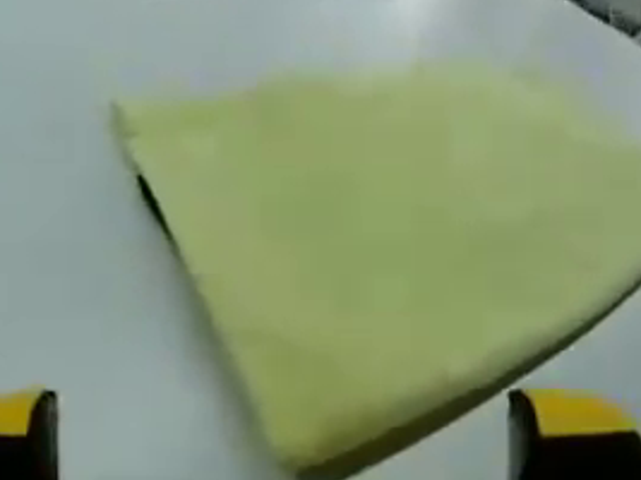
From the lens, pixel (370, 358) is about 0.194 m away.
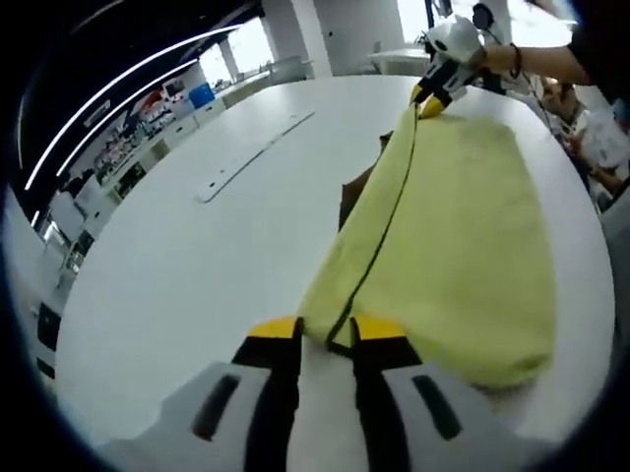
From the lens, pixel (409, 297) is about 0.116 m away.
